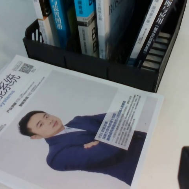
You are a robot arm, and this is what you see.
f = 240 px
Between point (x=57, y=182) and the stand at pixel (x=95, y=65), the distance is 200 millimetres.
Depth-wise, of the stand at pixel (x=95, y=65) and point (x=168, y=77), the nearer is the stand at pixel (x=95, y=65).
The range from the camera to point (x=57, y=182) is 309 millimetres.
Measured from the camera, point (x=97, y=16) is 422 millimetres away.
